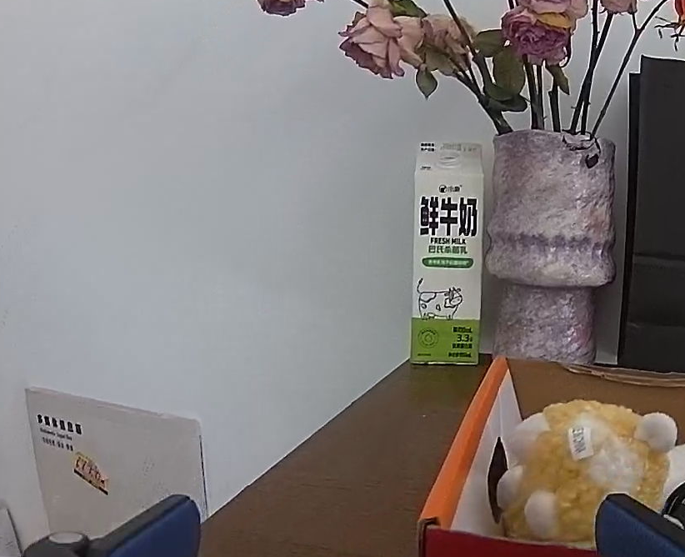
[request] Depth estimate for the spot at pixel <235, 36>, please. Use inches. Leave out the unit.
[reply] 32.3
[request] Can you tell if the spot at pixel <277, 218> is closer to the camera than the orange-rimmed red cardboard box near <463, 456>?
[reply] no
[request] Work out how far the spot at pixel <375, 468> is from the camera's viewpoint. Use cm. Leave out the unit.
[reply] 39.1
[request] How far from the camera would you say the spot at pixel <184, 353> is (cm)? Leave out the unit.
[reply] 91.0
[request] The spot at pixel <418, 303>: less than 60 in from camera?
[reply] yes
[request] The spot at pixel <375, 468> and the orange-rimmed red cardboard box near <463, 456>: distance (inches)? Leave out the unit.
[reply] 7.0
